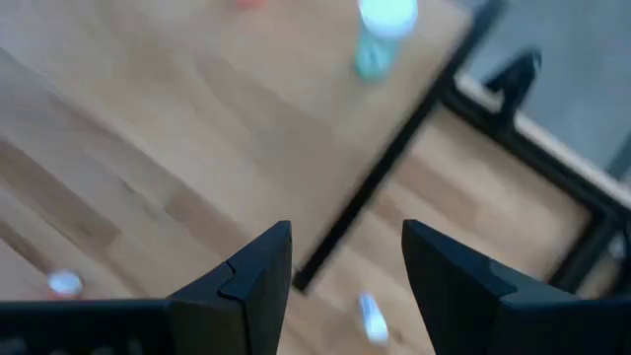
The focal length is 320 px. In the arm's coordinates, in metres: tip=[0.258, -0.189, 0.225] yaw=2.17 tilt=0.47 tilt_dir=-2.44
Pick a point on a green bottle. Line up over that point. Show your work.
Green bottle: at (380, 35)
Going straight down, the gripper lands at: (348, 226)
Gap right in the image: about 0.015 m
Gap up in the image: about 0.089 m
Image right, in the arm's axes = (cos(yaw), sin(yaw)) = (cos(2.17), sin(2.17)) = (-0.564, 0.826)
Image up, in the arm's axes = (-sin(yaw), cos(yaw)) = (-0.826, -0.564)
Move = gap right * image right + gap up * image up = 0.015 * (-0.564, 0.826) + 0.089 * (-0.826, -0.564) = (-0.082, -0.038) m
Target = tip + move = (0.258, -0.189) + (-0.082, -0.038) = (0.176, -0.227) m
Length of the move = sqrt((-0.082)^2 + (-0.038)^2) = 0.090 m
Lined up before the move (within 0.02 m)? 0.090 >= 0.02, so no
